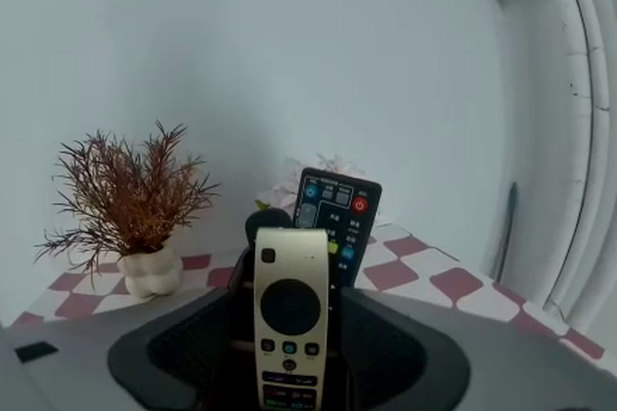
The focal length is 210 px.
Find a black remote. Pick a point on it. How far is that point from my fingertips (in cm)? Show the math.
Where the fingertips would meet: pixel (266, 286), depth ≈ 10.7 cm
Black remote: pixel (340, 212), depth ≈ 11.9 cm
Ahead = object depth − fingertip depth = 11.9 − 10.7 = 1.2 cm
Right of the fingertips ≈ 4.1 cm
Down from the fingertips ≈ -3.8 cm
Total distance = √(ahead² + right² + down²) = √(1.2² + 4.1² + (-3.8)²) = 5.7 cm
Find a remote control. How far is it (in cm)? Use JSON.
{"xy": [290, 313], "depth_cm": 9.2}
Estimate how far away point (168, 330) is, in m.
0.054
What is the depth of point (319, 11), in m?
0.357
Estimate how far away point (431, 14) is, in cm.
40.2
